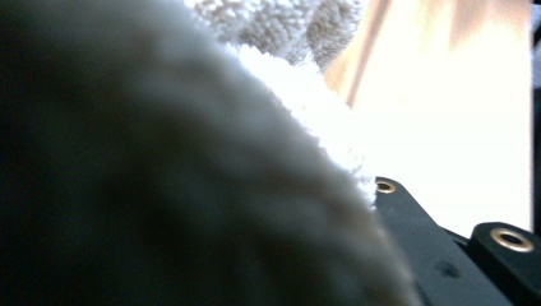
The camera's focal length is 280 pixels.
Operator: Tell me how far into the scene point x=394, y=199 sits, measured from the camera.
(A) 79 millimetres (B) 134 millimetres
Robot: A
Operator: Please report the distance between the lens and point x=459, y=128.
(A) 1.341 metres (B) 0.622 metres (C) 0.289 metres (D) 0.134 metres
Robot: D
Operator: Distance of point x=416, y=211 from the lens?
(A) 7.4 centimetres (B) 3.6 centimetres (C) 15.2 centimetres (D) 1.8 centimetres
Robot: A
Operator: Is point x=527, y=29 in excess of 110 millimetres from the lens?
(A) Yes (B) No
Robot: A
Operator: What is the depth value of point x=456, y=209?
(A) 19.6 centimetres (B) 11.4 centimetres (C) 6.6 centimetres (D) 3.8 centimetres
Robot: B
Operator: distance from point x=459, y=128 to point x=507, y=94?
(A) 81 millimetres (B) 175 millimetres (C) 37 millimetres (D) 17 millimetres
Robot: C
